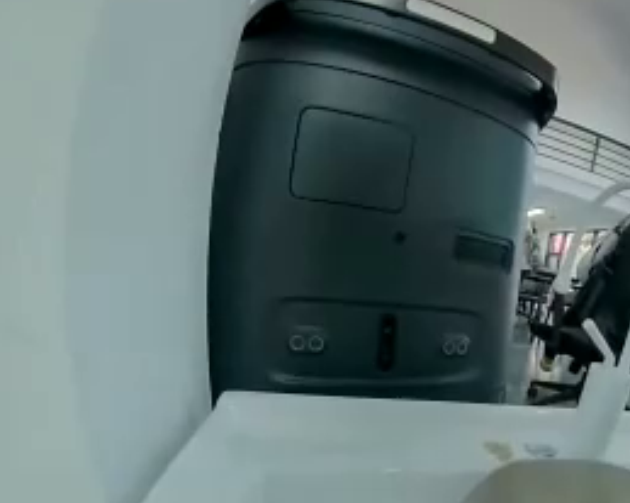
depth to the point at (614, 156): 512.8cm
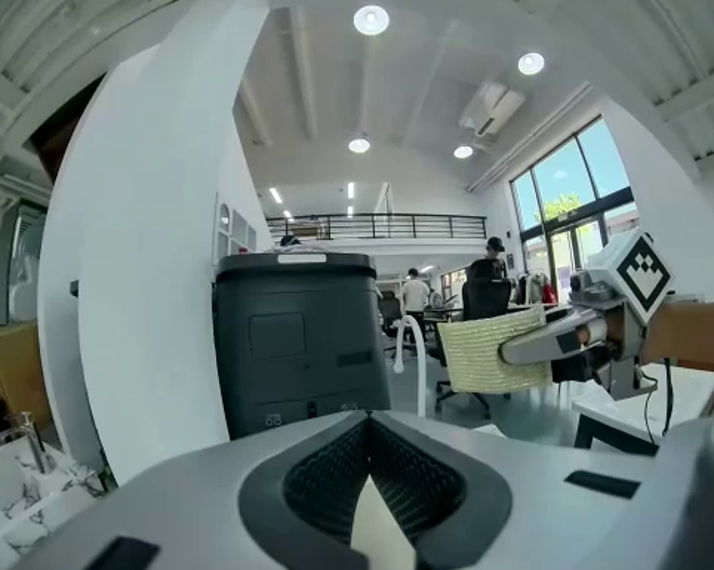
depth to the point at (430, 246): 609.9cm
